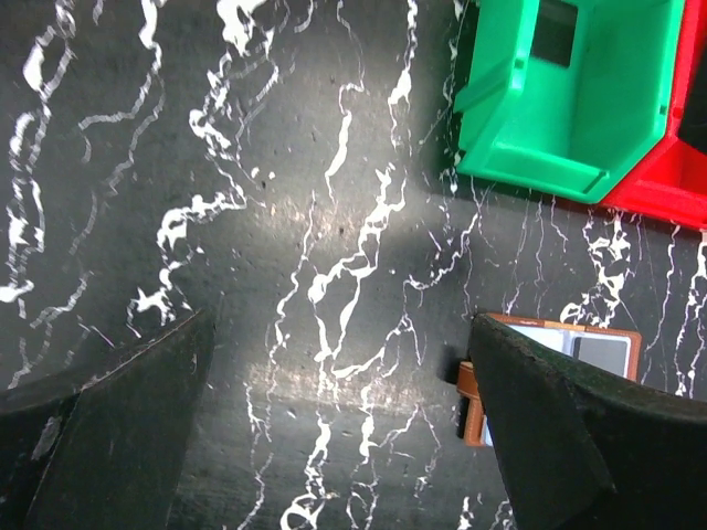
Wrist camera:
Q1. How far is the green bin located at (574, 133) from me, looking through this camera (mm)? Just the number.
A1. 353

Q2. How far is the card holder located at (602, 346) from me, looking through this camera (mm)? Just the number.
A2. 357

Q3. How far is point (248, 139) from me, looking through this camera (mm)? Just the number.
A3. 297

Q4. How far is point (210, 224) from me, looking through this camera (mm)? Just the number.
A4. 292

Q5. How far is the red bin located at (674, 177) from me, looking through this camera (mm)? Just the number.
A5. 383

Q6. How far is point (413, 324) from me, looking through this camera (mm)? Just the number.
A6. 329

